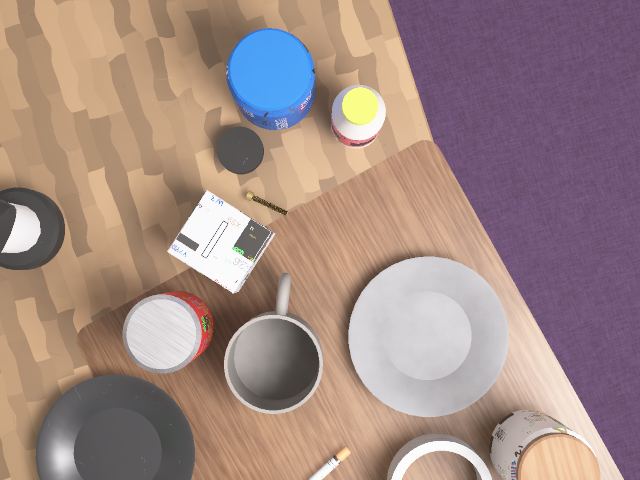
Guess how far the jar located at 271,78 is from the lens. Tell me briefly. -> The depth is 0.985 m.
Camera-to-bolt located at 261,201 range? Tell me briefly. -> It's about 1.100 m away.
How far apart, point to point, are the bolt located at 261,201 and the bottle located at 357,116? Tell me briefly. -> They're about 0.162 m apart.
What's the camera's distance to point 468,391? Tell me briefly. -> Somewhere near 1.089 m.
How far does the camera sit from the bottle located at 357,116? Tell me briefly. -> I'd estimate 0.979 m.
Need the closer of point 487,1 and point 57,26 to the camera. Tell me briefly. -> Point 57,26 sits closer.
